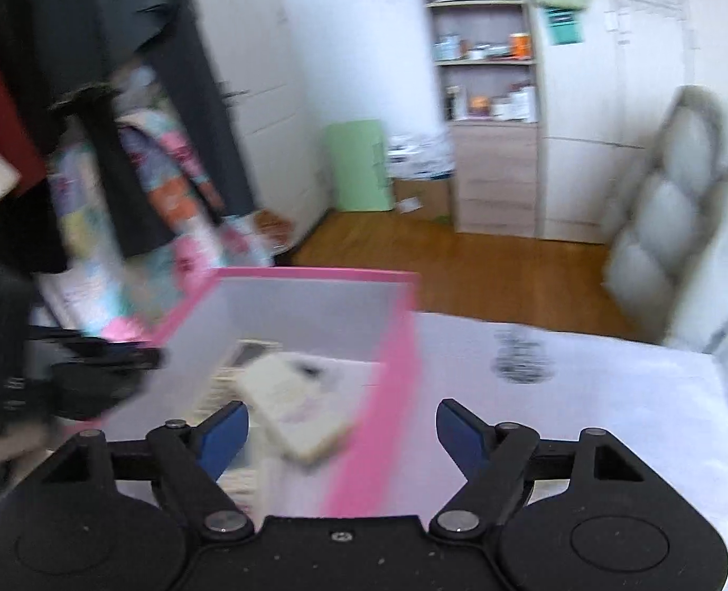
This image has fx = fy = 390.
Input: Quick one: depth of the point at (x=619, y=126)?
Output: 1.36m.
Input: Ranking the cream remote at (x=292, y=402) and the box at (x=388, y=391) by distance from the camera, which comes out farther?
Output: The cream remote.
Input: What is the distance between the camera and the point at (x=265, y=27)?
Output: 1.66m.
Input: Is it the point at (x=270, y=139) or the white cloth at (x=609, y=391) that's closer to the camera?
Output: The white cloth at (x=609, y=391).
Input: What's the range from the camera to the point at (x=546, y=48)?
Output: 1.30m.
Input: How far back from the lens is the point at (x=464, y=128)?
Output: 1.70m.
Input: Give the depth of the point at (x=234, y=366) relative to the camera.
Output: 0.38m.
